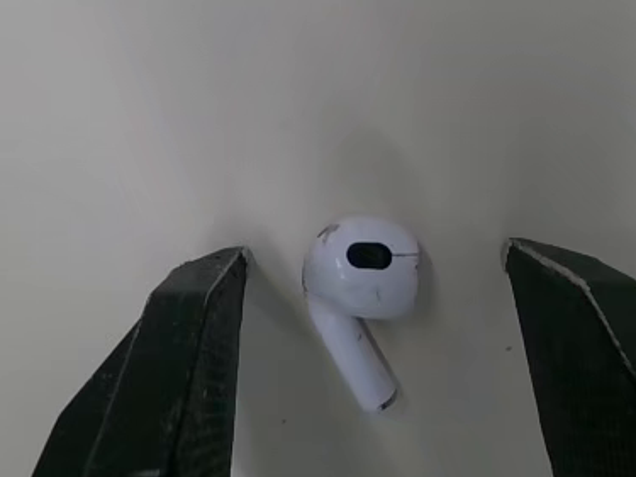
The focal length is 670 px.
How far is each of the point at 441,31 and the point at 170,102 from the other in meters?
0.04

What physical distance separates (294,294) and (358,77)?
3.4cm

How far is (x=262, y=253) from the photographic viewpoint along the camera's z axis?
102 mm

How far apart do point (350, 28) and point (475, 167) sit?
28 millimetres

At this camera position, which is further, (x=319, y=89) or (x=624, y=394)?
(x=319, y=89)

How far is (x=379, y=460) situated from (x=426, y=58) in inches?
2.49

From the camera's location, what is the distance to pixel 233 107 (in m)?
0.10

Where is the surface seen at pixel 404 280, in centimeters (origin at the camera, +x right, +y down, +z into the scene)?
(1.3, 0.6, 9.7)

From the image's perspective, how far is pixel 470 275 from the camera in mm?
102

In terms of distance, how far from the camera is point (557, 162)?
0.10 m

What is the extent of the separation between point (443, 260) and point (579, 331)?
0.03 meters

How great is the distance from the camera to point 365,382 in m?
0.10

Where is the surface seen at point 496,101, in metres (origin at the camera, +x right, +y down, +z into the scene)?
(0.026, -0.020, 0.097)

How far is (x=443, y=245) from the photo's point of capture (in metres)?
0.10

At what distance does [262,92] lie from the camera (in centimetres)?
9.7

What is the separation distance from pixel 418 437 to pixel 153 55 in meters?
0.07

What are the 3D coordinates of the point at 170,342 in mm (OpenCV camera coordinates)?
(-16, 11, 72)

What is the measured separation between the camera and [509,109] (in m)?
0.10

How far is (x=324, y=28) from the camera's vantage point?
0.312 feet

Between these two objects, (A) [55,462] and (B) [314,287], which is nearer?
(A) [55,462]

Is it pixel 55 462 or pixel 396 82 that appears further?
pixel 396 82
